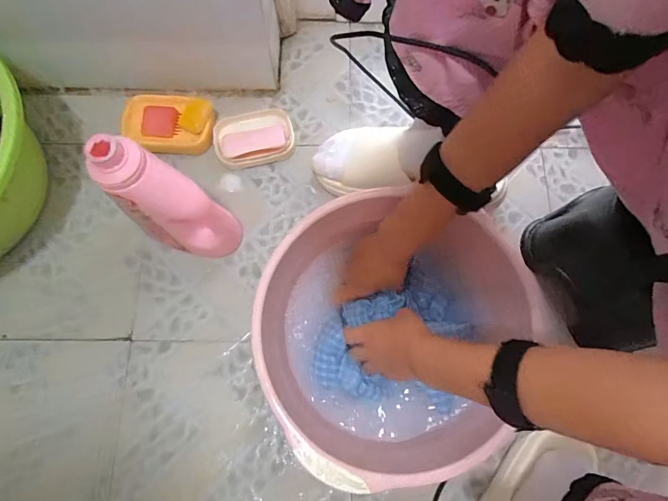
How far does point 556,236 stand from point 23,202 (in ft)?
2.307

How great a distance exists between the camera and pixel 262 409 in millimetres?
518

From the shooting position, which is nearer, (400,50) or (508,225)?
(400,50)

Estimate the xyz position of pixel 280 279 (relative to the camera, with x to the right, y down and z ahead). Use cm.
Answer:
(-6.9, 3.8, 51.1)

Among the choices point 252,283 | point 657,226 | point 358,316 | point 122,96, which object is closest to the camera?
point 657,226

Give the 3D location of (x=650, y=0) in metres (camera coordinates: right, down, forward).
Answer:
(0.164, -0.130, 0.207)

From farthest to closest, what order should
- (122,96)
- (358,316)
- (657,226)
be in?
(122,96) → (358,316) → (657,226)

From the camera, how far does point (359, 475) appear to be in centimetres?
38.5

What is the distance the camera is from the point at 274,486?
0.497 meters

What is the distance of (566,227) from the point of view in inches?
20.67

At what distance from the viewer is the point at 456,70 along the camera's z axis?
38.0 cm

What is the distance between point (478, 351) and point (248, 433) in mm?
330

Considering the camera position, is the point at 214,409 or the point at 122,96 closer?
the point at 214,409

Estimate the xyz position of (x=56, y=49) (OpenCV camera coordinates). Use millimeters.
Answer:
(-392, -283, 562)

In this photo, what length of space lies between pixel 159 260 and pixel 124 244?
6.0 centimetres

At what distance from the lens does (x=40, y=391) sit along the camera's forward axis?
20.51 inches

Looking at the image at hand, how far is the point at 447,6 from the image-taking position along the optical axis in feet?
1.055

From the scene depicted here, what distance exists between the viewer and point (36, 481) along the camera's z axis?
0.498 meters

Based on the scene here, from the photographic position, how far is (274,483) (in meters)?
0.498

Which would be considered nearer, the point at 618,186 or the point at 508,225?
the point at 618,186

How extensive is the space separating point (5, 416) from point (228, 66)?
563mm

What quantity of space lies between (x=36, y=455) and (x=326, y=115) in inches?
24.14

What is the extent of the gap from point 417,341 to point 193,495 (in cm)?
34.9
